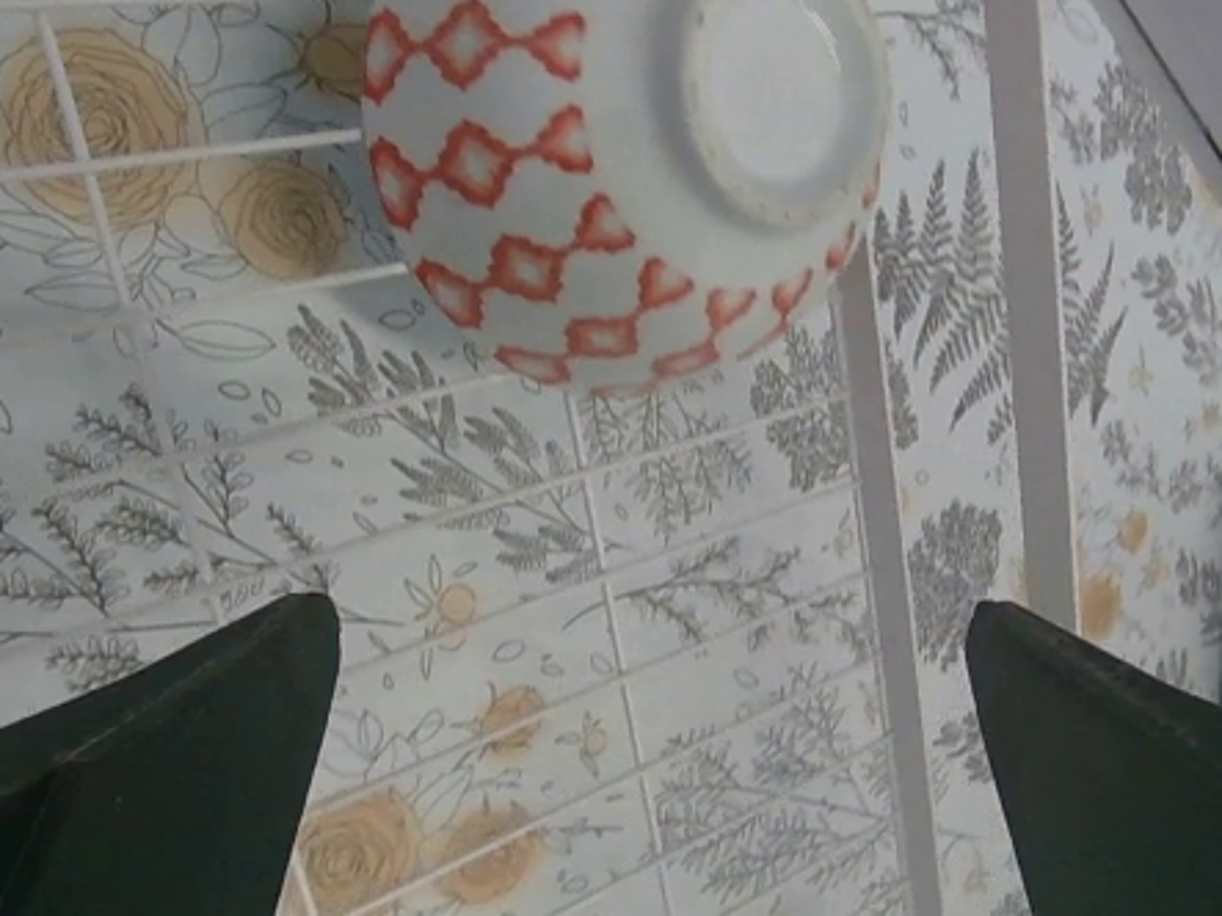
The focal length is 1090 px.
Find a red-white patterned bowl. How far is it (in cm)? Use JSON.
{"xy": [630, 86], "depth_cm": 18.3}
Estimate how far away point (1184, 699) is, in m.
0.107
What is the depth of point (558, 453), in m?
0.294
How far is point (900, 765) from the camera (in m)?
0.319
